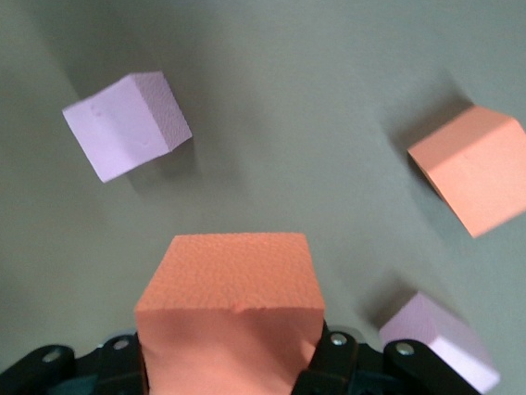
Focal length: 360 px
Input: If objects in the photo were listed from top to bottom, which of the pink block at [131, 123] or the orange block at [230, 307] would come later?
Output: The orange block.
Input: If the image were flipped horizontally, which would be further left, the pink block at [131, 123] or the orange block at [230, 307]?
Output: The orange block.
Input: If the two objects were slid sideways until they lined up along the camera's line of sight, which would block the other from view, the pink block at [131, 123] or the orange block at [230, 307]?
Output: The orange block.
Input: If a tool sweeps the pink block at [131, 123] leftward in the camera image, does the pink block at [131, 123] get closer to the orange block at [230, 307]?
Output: No.
